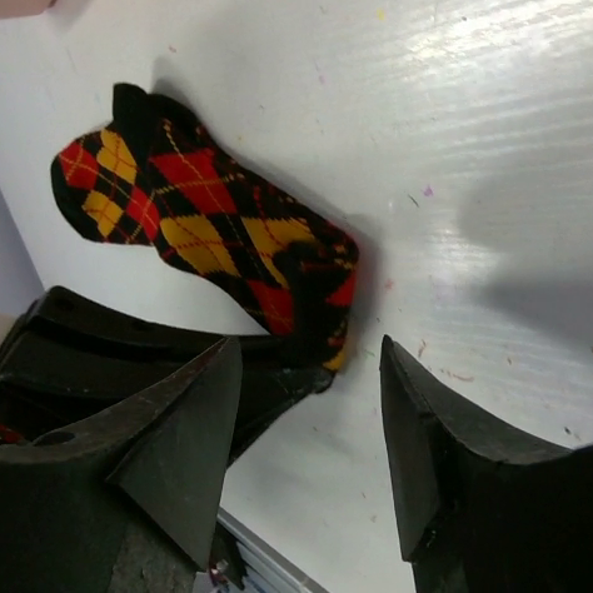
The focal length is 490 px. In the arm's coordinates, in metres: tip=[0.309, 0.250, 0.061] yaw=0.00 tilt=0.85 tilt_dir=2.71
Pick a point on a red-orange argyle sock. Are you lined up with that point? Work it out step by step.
Red-orange argyle sock: at (145, 180)
Where the gripper would land if lowered vertically: (409, 291)
Error right in the picture ≈ -0.155 m
Error up in the picture ≈ 0.008 m
Picture right, in the arm's axes = (cos(yaw), sin(yaw)) = (cos(0.00), sin(0.00)) = (1.000, 0.000)
Picture up, in the arm's axes = (-sin(yaw), cos(yaw)) = (0.000, 1.000)
Move = error right × picture right + error up × picture up = -0.155 × (1.000, 0.000) + 0.008 × (0.000, 1.000) = (-0.155, 0.008) m
Goal = tip + move = (0.309, 0.250) + (-0.155, 0.008) = (0.154, 0.258) m
Length of the move = √((-0.155)² + 0.008²) = 0.155 m
Lined up (within 0.02 m)? 0.155 ≥ 0.02, so no
